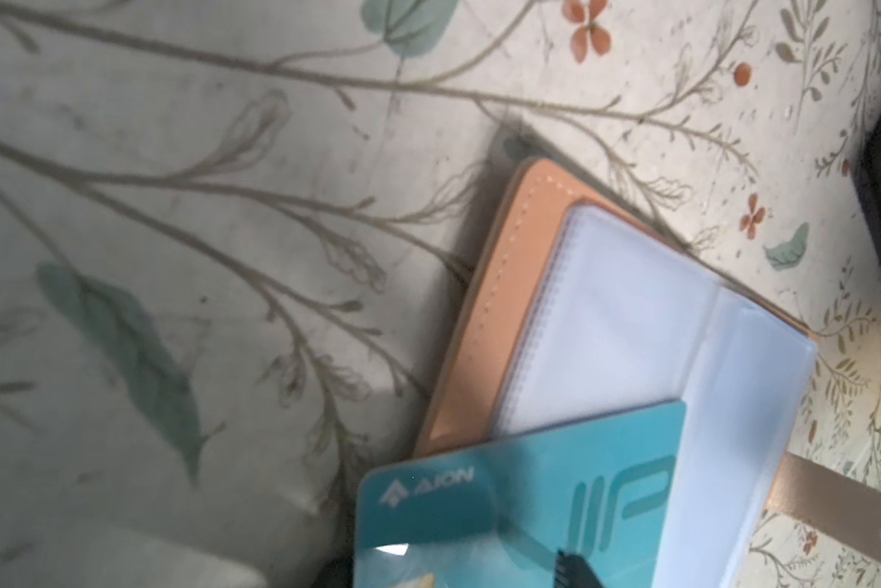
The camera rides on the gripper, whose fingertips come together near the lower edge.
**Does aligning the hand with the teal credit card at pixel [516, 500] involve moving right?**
Yes

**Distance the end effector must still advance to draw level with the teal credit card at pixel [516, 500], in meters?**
0.014 meters

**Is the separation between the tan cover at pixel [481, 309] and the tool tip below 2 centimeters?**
No

